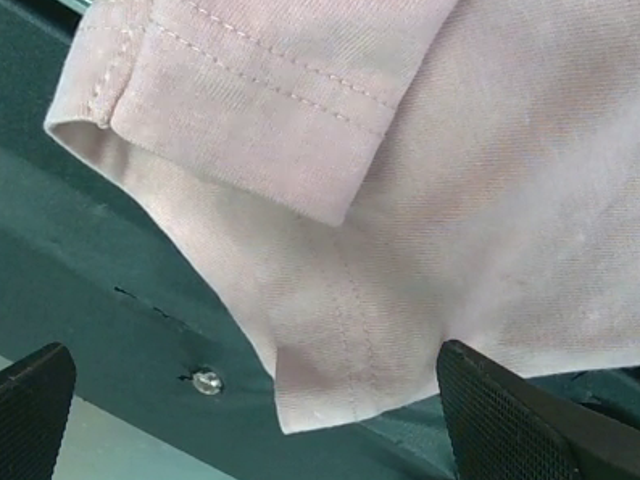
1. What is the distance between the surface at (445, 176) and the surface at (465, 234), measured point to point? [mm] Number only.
15
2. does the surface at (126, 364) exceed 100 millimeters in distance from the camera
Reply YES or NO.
YES
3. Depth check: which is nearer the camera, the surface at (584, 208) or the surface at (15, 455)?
surface at (15, 455)
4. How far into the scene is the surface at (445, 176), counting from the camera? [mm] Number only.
136
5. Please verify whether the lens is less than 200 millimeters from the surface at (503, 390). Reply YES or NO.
YES
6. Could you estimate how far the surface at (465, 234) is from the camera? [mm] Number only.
142
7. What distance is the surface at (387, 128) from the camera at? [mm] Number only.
123
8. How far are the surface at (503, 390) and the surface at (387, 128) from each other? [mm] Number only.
53
